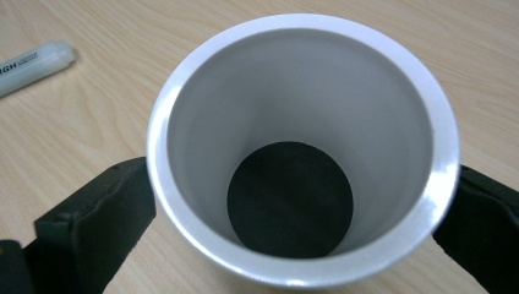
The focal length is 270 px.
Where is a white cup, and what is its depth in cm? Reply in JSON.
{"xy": [300, 77], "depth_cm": 10.8}
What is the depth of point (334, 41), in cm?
9.1
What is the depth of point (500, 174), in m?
0.158
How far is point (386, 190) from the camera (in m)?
0.085
